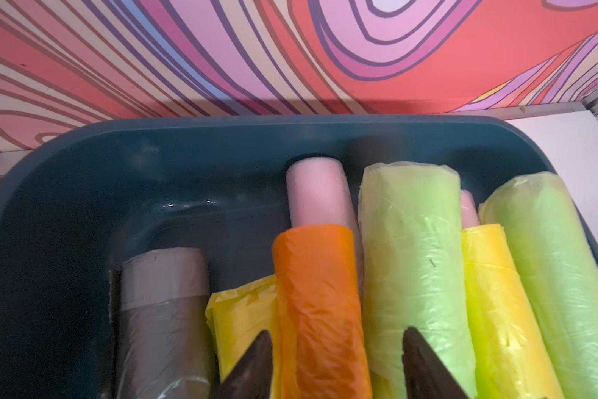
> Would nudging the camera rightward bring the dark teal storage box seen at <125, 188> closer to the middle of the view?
no
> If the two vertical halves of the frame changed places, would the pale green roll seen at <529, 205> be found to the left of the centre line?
yes
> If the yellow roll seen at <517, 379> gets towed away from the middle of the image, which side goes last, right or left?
left
